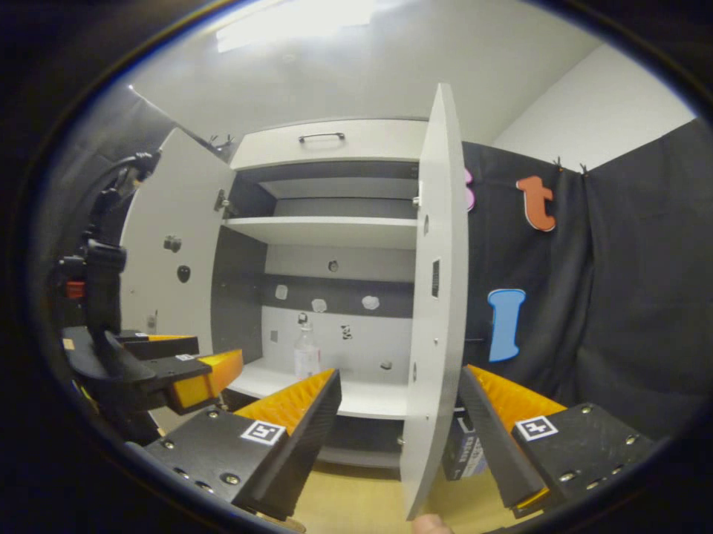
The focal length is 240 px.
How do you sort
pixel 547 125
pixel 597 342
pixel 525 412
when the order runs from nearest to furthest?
pixel 525 412
pixel 597 342
pixel 547 125

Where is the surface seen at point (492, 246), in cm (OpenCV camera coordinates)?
(45.9, -8.2, 71.7)

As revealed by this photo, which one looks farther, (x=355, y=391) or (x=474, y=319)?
(x=474, y=319)

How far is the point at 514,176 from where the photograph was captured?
72.4 centimetres

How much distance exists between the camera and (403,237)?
553mm

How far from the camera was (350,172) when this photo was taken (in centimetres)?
54.1

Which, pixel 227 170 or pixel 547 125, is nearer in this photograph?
pixel 227 170

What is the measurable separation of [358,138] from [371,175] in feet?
0.37

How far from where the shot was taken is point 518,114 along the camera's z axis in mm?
1251

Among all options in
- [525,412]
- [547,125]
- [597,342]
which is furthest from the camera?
[547,125]

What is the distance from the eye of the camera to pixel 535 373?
2.073ft

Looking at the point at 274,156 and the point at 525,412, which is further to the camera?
the point at 274,156

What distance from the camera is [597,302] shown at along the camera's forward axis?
1.765 ft

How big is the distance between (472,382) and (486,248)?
73.0 cm

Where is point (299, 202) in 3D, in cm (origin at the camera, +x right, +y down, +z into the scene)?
(-20.0, -24.8, 77.6)

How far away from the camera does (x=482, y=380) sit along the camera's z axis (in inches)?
4.43

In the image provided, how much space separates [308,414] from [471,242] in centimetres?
77.9

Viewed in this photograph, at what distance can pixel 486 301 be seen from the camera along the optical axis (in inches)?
27.90

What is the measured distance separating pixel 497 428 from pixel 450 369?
9.1 centimetres

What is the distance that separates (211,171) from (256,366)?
0.62m

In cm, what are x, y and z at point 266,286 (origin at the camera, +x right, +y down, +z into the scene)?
(-31.5, 7.5, 78.8)

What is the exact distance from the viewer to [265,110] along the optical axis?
151.4cm

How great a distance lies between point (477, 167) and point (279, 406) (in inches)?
38.12
